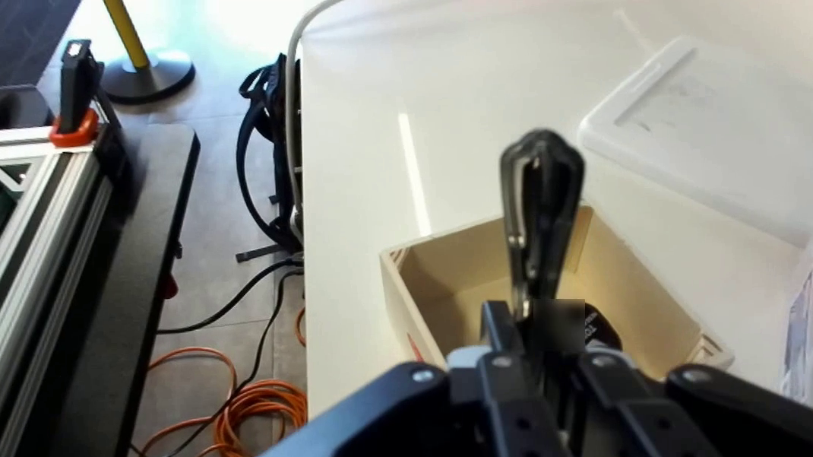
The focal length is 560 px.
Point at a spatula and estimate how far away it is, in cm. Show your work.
Position in the image: (547, 214)
Edges: (542, 129), (542, 298)
Size in the image = 298 - 129 = 169 px
True size ~ 4.5 cm
Depth = focal length * true size / size in the image = 560 * 4.5 / 169 = 14.9 cm
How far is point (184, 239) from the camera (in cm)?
160.9
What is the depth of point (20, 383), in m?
0.322
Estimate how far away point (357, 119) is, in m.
0.495
